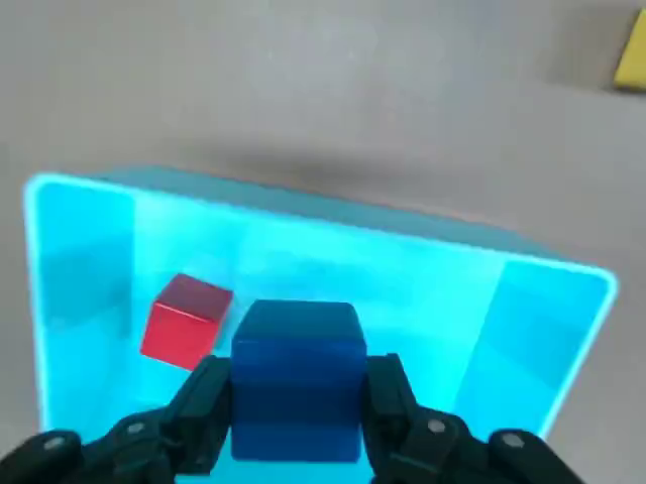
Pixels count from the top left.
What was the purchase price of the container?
The price of the container cannot be determined from the photo.
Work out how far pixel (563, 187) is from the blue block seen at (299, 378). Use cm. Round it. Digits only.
28
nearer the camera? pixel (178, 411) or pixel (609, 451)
pixel (178, 411)
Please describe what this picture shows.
A black gripper holds a dark blue block over a bright cyan container with a red block inside, while part of a yellow object is visible on the grey surface at the upper right.
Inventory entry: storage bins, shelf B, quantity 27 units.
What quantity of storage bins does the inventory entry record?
The entry records 27 units.
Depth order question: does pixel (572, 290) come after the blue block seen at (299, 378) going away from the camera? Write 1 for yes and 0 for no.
1
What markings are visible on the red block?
None; it appears plain.
